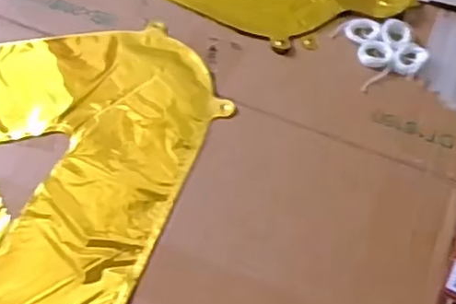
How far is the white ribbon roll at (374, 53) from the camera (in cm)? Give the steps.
Edge pixels: (356, 55), (392, 55)
Real span: about 3.0 cm
Span in the image = 392 - 356 = 36 px
Focal length: about 630 px
Depth = focal length * real span / span in the image = 630 * 3.0 / 36 = 52.5 cm
